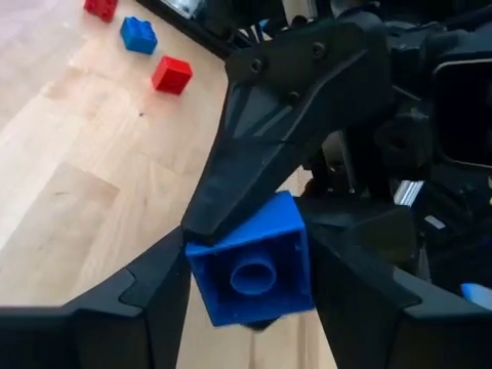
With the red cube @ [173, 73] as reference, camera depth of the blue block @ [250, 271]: closer.
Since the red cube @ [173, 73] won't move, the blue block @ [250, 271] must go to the left in the image to meet it.
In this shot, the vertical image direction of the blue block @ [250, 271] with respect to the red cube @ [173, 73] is down.
